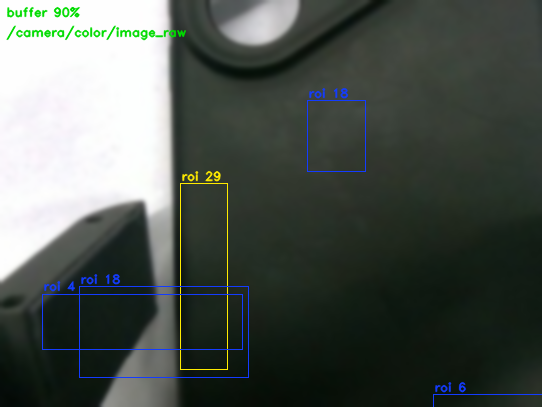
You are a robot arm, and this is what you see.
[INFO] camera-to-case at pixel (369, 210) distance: 8.1 centimeters.
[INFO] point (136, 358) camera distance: 9.1 centimeters.
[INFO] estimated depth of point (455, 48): 8.0 centimeters.
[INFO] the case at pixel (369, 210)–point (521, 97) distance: 3.5 centimeters.
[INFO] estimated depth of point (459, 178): 8.1 centimeters.
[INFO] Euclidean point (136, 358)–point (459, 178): 6.9 centimeters.
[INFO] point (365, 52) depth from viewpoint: 8.1 centimeters.
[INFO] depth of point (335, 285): 8.1 centimeters.
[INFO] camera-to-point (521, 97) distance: 8.0 centimeters.
